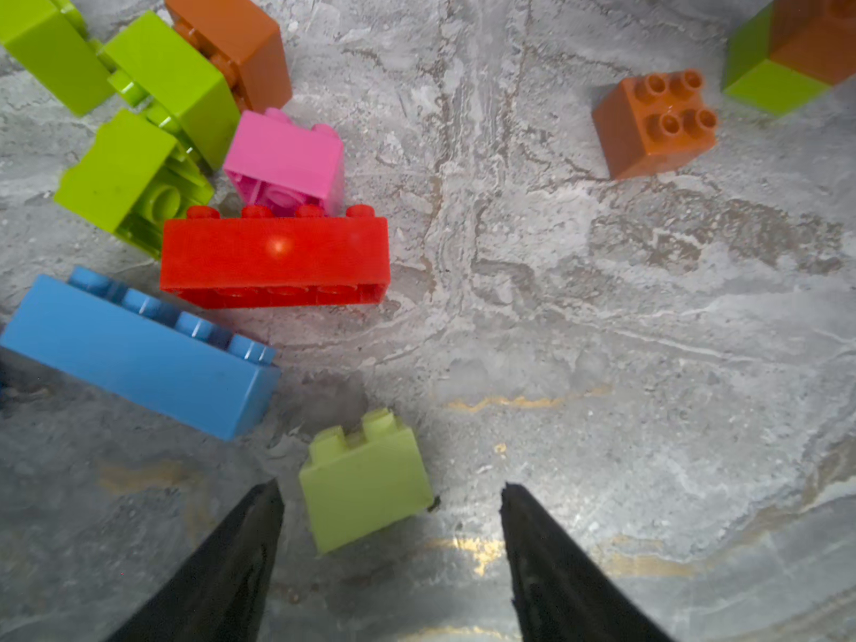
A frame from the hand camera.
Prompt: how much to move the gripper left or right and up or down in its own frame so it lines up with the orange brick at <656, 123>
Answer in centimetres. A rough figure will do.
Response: 10 centimetres right, 8 centimetres up

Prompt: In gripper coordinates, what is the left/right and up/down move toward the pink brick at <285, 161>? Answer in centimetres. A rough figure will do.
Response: 3 centimetres left, 7 centimetres up

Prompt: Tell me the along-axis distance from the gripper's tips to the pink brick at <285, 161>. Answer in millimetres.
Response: 52 millimetres

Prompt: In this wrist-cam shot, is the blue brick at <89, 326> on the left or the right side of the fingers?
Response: Left

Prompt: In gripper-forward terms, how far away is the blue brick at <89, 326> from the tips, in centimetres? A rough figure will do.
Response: 2 centimetres

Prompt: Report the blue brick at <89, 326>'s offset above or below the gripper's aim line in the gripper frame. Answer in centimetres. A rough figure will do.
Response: 4 centimetres up

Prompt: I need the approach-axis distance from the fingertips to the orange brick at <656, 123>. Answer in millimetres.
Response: 89 millimetres

